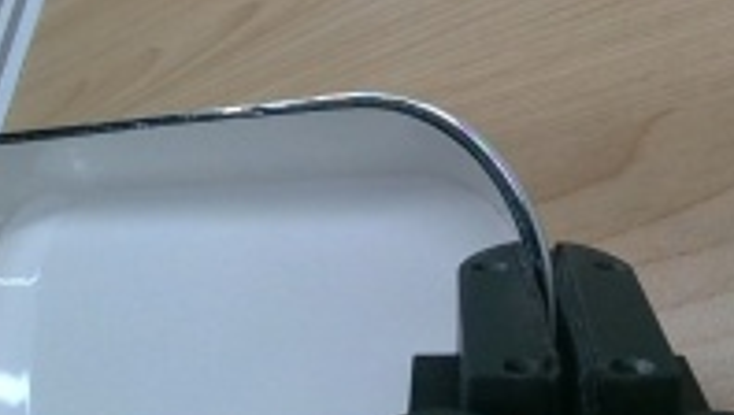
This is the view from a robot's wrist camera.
Depth check: is point (606,53) in front of point (209,101) from the camera's point of view? (yes/no) Answer: yes
Compare the depth of point (606,213) and point (602,331); which is closer to the camera? Answer: point (602,331)
In this picture, how far from the camera is point (298,198)? Use meters. Digits only. Answer: 0.167
I need to know: is point (405,153) nearer the camera than point (179,38) is? (yes/no) Answer: yes
distance point (405,153) and point (298,198)
Use meters. Digits only. Answer: 0.038
